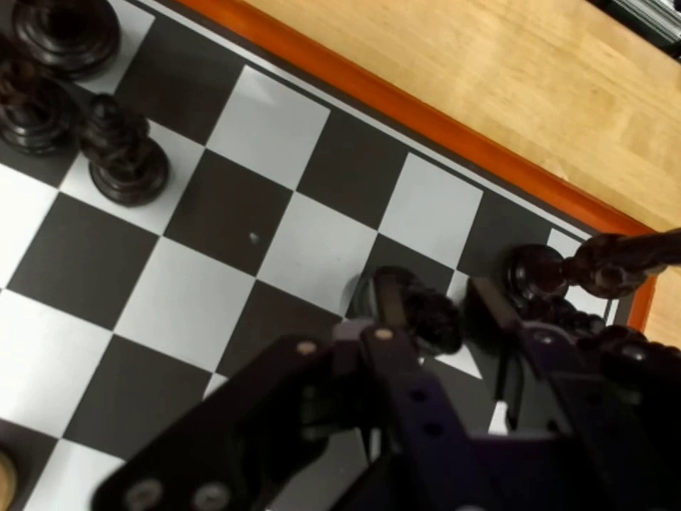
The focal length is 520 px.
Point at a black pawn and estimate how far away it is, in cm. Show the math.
Location: (129, 162)
Edges: (89, 166), (148, 134)
Size in pixels = sqrt((148 - 89)**2 + (166 - 134)**2) = 67 px
True size ~ 2.0 cm
Distance from the camera = focal length * true size / size in pixels = 520 * 2.0 / 67 = 15.5 cm
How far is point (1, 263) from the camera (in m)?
0.185
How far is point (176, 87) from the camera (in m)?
0.209
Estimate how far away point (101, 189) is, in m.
0.190
